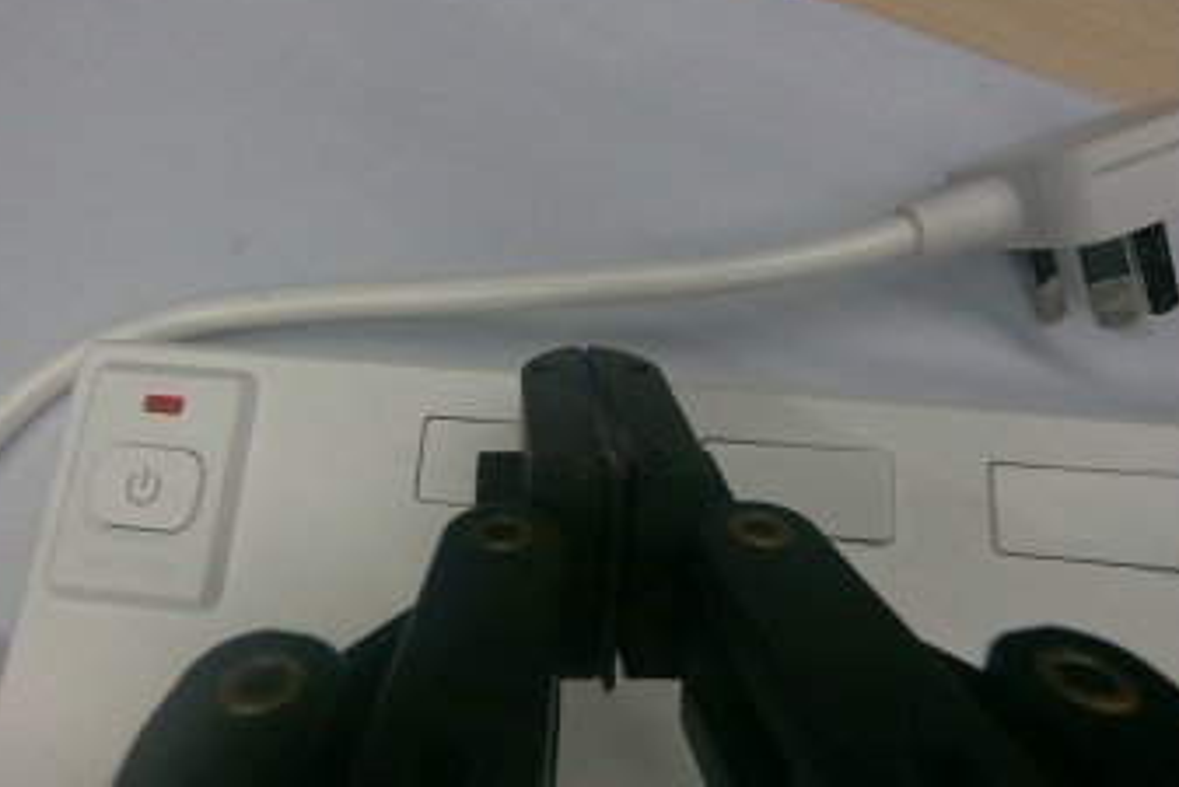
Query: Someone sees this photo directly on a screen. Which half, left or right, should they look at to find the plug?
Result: Right.
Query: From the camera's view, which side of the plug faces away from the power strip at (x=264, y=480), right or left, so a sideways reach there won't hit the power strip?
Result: Right.
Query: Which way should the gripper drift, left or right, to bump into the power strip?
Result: Left.
